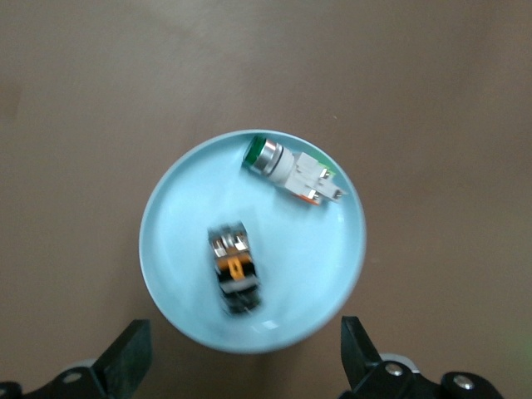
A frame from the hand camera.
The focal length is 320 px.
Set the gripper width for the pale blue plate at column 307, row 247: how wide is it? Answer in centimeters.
18.7
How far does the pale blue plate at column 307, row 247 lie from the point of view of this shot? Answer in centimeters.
29.0
